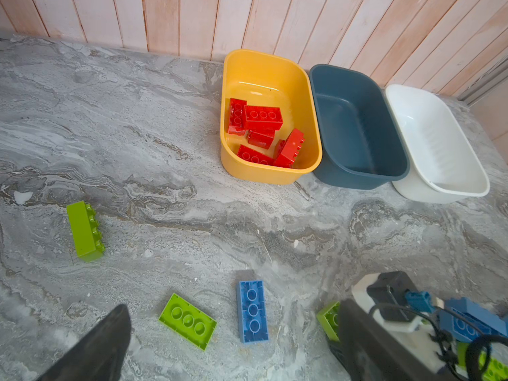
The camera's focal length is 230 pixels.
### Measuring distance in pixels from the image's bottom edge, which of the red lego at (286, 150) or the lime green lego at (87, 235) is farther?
The red lego

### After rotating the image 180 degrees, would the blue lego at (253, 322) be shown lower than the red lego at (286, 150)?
No

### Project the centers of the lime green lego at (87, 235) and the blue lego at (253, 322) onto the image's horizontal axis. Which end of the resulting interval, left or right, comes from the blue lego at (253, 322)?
Right

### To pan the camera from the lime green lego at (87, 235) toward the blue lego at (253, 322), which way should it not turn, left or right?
Left

